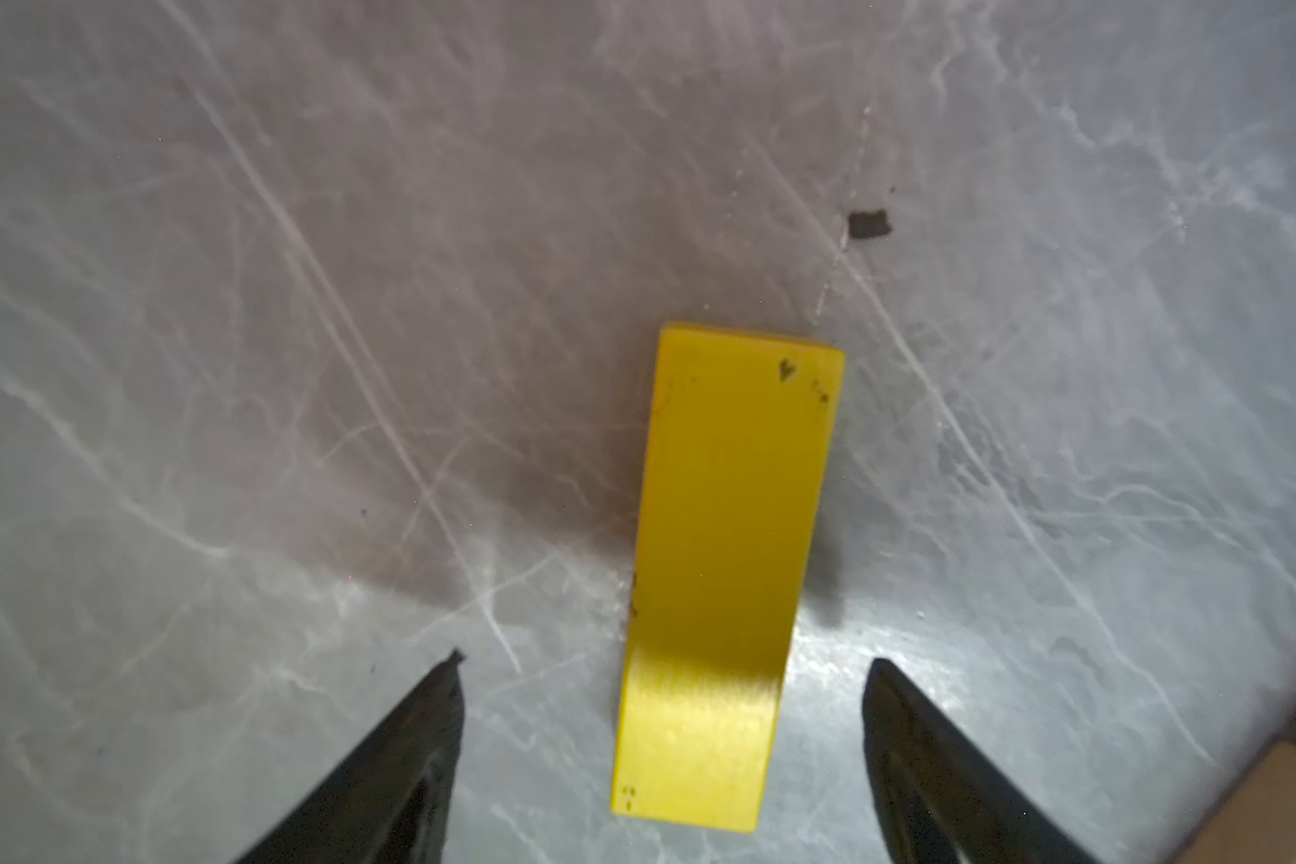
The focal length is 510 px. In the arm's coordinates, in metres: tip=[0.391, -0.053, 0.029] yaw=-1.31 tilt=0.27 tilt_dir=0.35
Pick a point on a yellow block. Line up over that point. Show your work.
Yellow block: at (730, 553)
Where the gripper would land: (666, 688)
Gap right in the image ≈ 0.011 m
Gap up in the image ≈ 0.026 m
Image right, in the arm's axes = (cos(yaw), sin(yaw)) = (cos(-1.31), sin(-1.31)) = (0.258, -0.966)
Image up, in the arm's axes = (-sin(yaw), cos(yaw)) = (0.966, 0.258)
Move = gap right × image right + gap up × image up = 0.011 × (0.258, -0.966) + 0.026 × (0.966, 0.258) = (0.028, -0.004) m
Target = tip + move = (0.391, -0.053) + (0.028, -0.004) = (0.419, -0.057) m
Distance to move = √(0.028² + (-0.004)²) = 0.028 m
Lined up to begin with (within 0.02 m)? 0.028 ≥ 0.02, so no
